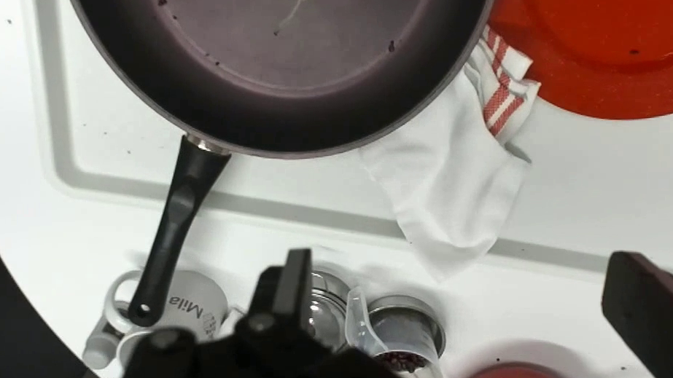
In this image, which is closer: the steel container located at (328, 309) or the spot at (331, 4)?
Answer: The spot at (331, 4) is closer to the camera.
Determine whether the towel located at (457, 171) is located at a distance greater than 80 cm from the camera. True or false?
Answer: false
How far from the camera would you say the spot at (598, 214) is? Give it in cm.
Answer: Estimated at 49.6 cm.
Along the viewing direction, how far away is the spot at (40, 84)? Give it in cm.
Answer: I'd estimate 48.7 cm.
Relative to the camera, is the spot at (132, 111) farther off than the spot at (162, 103)? True or false?
Answer: true
